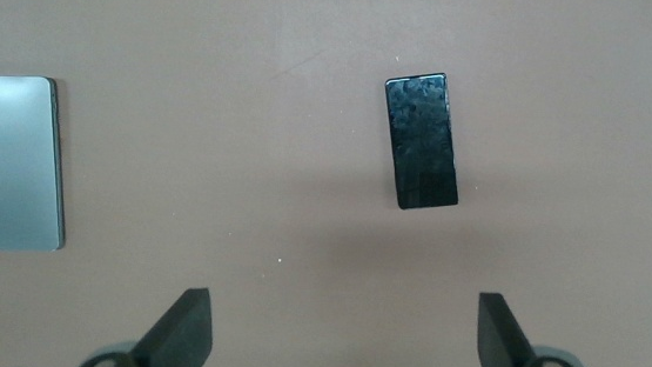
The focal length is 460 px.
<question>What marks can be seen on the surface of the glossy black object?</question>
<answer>cloudy smudges</answer>
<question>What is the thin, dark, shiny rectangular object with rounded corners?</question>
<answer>a phone</answer>
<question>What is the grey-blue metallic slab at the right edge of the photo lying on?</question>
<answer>The grey-blue metallic slab is at the left edge, not the right, and it lies on a plain brownish surface.</answer>
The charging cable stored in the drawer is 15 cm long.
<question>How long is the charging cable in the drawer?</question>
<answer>The charging cable is 15 cm long.</answer>
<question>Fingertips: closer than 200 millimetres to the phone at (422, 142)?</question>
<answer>no</answer>
